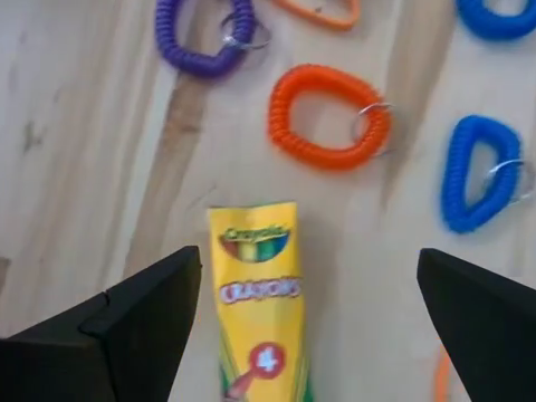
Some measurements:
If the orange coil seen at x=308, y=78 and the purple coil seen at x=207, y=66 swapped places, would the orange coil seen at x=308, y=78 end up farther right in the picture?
No.
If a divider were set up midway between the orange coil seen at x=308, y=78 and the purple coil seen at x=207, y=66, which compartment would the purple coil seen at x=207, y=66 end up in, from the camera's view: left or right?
Left.
